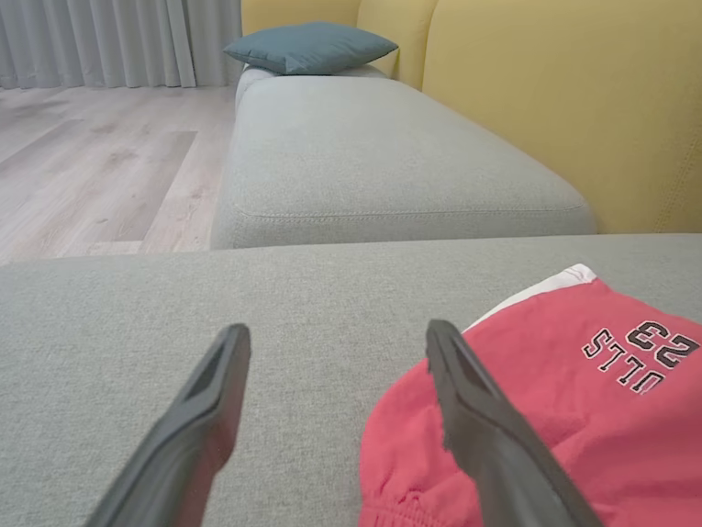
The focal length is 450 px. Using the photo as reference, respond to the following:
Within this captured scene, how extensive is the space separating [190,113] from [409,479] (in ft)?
9.343

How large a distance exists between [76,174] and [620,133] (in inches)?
69.16

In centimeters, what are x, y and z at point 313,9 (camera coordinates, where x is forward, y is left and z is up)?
(256.5, 21.1, 140.7)

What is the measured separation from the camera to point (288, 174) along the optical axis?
656mm

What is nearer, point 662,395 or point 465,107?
point 662,395

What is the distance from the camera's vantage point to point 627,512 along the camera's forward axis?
0.590ft

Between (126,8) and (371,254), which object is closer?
(371,254)

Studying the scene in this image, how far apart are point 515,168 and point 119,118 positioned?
2.418 meters

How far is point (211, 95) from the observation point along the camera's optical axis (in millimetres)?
3146

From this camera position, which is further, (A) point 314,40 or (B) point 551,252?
(A) point 314,40

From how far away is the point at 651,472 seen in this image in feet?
0.616

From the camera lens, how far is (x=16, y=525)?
0.586 ft

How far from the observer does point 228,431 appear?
0.264ft

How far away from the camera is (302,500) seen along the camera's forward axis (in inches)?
7.63

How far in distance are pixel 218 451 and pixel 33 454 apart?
0.653 ft

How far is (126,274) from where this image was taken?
0.375 m

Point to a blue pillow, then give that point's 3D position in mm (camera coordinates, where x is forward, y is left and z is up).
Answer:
(308, 46), at (1584, 146, 744)

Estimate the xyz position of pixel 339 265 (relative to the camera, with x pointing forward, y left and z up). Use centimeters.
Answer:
(39.4, 1.1, -0.2)
